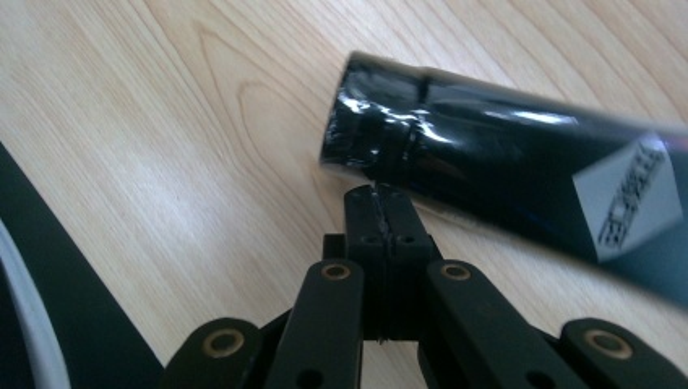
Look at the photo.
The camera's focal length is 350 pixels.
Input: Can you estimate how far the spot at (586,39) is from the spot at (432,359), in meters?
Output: 0.121 m
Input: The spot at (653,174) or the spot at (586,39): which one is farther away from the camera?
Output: The spot at (586,39)
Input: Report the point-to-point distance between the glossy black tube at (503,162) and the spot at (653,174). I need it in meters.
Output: 0.036 m
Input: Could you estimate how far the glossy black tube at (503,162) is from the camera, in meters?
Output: 0.110 m
